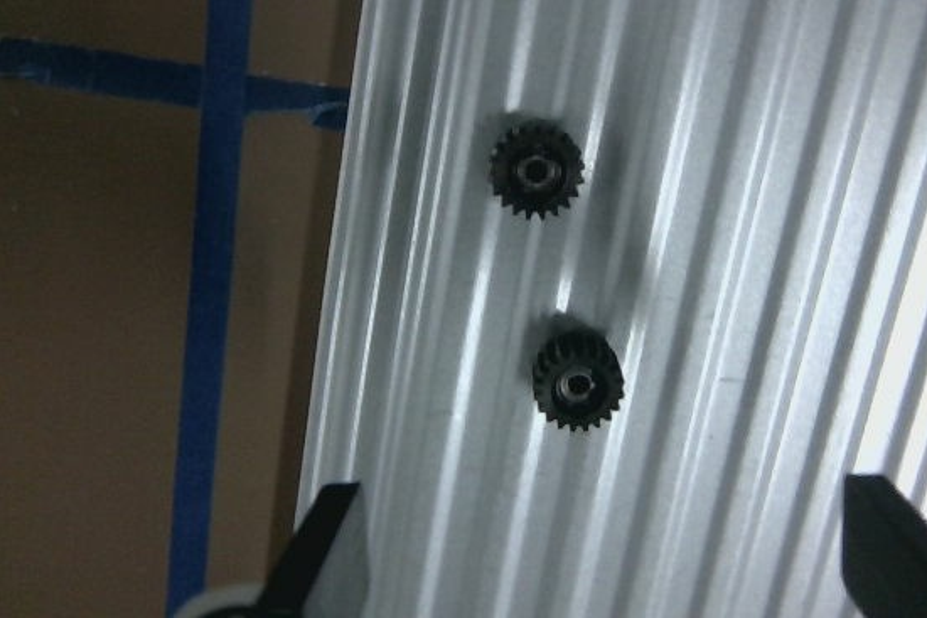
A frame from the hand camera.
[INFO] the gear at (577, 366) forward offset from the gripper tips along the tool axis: 3 cm.
